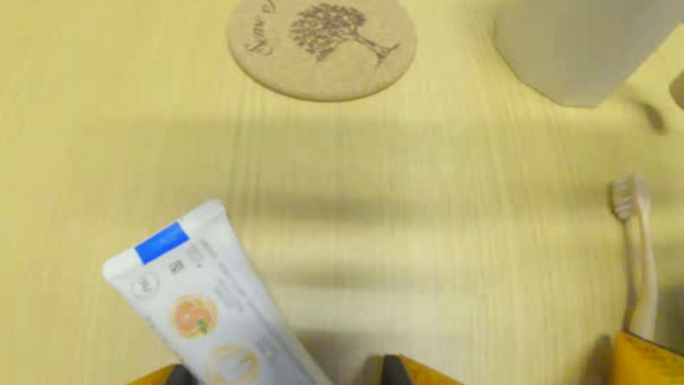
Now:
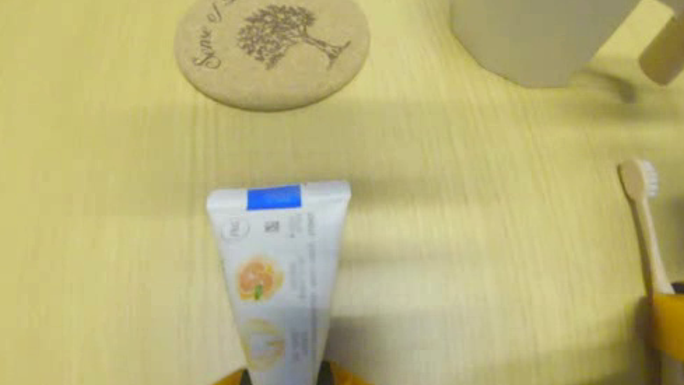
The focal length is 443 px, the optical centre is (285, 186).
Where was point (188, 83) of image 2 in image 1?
[238, 67]
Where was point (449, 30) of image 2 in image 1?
[492, 44]
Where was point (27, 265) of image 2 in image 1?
[52, 232]
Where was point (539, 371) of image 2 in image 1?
[552, 381]
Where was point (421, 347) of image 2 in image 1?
[442, 346]
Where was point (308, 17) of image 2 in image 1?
[359, 18]
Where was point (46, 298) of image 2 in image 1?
[68, 267]
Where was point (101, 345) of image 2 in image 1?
[118, 318]
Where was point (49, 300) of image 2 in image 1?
[70, 269]
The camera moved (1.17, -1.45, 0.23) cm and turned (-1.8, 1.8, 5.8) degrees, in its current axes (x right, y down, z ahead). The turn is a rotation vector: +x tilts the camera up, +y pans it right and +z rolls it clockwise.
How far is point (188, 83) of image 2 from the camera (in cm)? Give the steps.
Same point in image 1: (238, 67)
Lens distortion: too large to triangulate
Depth by eye ~ 25.1 cm
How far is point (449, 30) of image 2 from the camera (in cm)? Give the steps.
Same point in image 1: (492, 44)
Lens distortion: too large to triangulate
Depth by eye ~ 26.5 cm
